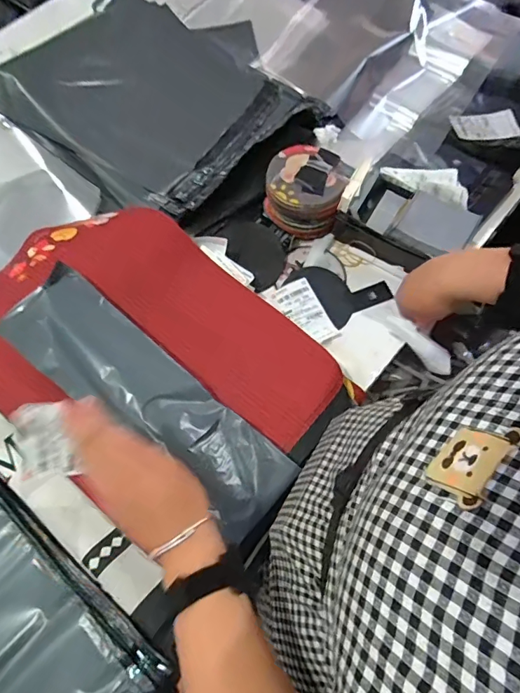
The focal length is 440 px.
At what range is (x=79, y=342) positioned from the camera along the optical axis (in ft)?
1.947

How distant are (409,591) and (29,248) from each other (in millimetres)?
765

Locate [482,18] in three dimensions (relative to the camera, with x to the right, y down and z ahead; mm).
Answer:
(512, -755, 1090)

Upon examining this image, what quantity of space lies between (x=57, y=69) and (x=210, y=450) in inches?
39.31

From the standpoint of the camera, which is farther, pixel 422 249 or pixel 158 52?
pixel 158 52

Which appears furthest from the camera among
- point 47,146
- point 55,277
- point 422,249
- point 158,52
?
point 158,52

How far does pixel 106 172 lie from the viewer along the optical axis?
2.869 feet

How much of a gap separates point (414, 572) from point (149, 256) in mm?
627

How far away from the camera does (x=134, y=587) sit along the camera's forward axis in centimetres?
51.8

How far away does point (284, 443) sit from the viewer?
1.973ft

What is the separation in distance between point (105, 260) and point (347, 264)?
451mm

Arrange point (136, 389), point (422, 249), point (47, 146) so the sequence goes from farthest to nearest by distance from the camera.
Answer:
1. point (47, 146)
2. point (422, 249)
3. point (136, 389)

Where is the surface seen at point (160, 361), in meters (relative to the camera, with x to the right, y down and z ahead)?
(-0.140, 0.022, 0.602)

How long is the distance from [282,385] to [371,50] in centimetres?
87.9

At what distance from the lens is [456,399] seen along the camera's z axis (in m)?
0.262

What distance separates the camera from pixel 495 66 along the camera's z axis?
1014 millimetres

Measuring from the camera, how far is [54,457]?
16.92 inches

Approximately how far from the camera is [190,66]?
104.6 centimetres

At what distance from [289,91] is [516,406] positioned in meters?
0.949

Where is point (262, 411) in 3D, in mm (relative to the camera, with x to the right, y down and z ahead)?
(3, 96, 626)

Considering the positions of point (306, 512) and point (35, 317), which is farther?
point (35, 317)

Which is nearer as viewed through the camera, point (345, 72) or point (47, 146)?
point (47, 146)

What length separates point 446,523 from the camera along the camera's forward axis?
0.667 feet
